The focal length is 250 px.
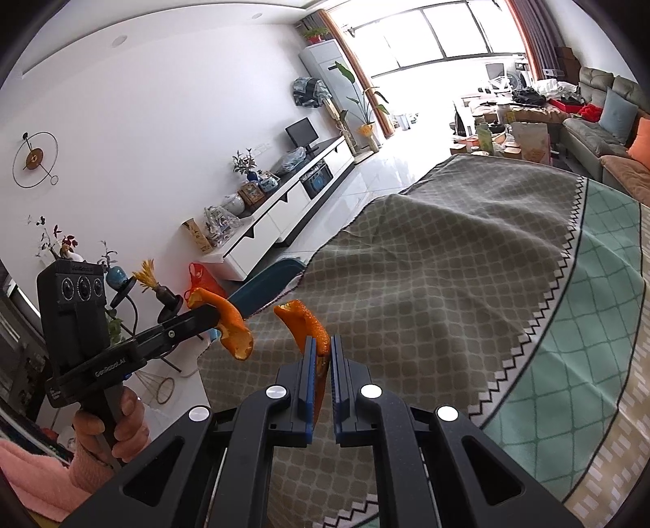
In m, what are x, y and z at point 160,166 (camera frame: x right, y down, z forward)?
(-1.185, -0.834, 1.428)

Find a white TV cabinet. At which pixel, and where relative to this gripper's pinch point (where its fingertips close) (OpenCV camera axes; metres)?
(284,202), offset (-0.295, -0.646, 1.783)

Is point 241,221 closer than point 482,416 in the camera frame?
No

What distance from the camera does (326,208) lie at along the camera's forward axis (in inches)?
86.07

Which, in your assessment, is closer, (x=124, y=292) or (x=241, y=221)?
(x=124, y=292)

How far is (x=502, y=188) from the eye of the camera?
0.213 metres

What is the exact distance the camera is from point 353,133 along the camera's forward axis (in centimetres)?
279.6

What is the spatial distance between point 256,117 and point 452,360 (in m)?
2.601

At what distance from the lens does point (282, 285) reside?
0.453 metres

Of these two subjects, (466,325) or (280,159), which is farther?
(280,159)

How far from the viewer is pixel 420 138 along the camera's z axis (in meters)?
2.583

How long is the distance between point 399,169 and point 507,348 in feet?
7.912

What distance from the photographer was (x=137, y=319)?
1.348 meters

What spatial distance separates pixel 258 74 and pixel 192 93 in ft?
2.826

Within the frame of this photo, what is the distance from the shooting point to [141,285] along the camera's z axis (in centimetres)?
136.2

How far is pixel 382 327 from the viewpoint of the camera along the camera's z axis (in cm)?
17.5

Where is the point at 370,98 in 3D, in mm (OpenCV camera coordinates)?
(662, -2434, 2677)

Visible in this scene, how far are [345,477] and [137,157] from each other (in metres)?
2.034
